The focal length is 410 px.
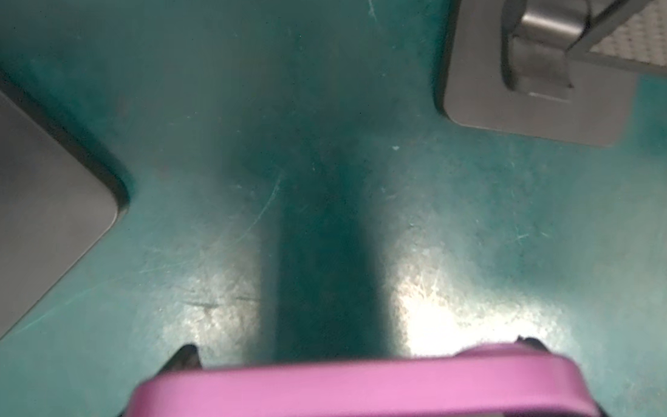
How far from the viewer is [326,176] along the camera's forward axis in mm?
146

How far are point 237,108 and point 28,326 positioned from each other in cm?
10.2

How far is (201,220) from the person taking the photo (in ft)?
0.484

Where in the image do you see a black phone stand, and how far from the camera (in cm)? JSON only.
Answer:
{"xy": [564, 39], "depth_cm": 9.0}

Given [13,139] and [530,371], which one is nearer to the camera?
[530,371]

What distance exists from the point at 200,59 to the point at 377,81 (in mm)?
59

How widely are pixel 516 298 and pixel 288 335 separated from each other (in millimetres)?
91

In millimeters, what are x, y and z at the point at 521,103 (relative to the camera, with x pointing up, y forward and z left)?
(34, 136, -66)

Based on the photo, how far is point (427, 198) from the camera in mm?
152

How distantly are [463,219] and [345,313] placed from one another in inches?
2.20

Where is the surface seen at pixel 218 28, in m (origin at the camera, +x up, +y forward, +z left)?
(0.055, 0.127, 0.037)

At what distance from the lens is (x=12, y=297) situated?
0.466 feet

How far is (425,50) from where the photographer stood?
13.4 centimetres

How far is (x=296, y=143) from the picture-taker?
0.141 meters

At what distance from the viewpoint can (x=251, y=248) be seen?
0.153 meters

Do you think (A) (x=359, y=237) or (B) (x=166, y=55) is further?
(A) (x=359, y=237)

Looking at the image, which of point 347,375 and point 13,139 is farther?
point 13,139

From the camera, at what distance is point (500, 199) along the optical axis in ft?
0.509
